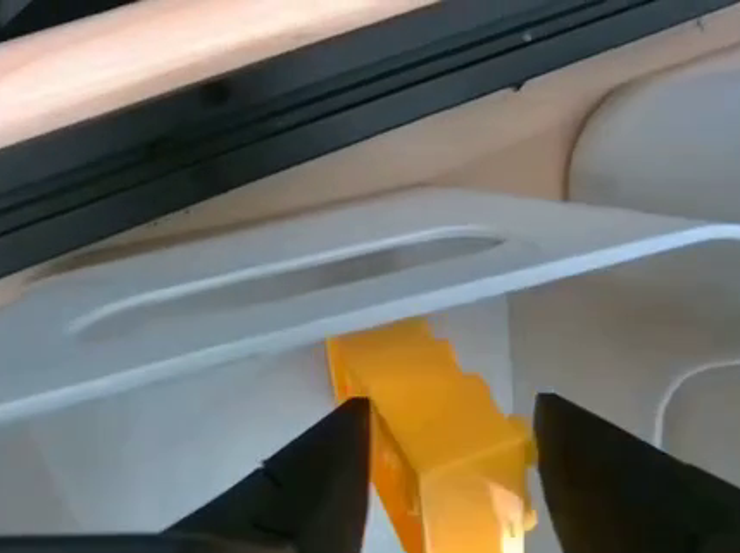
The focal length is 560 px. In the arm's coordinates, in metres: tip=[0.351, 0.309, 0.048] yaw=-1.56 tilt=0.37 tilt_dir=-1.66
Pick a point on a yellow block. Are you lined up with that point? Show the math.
Yellow block: pixel (428, 438)
Spot straight below the gripper: (449, 413)
Error right in the picture ≈ -0.009 m
Error up in the picture ≈ 0.003 m
Picture right, in the arm's axes = (cos(yaw), sin(yaw)) = (cos(-1.56), sin(-1.56)) = (0.011, -1.000)
Picture up, in the arm's axes = (-sin(yaw), cos(yaw)) = (1.000, 0.011)
Move = error right × picture right + error up × picture up = -0.009 × (0.011, -1.000) + 0.003 × (1.000, 0.011) = (0.003, 0.009) m
New position = tip + move = (0.351, 0.309) + (0.003, 0.009) = (0.354, 0.318) m
Distance to move = √(0.003² + 0.009²) = 0.009 m
Lined up (within 0.02 m)? 0.009 < 0.02, so yes
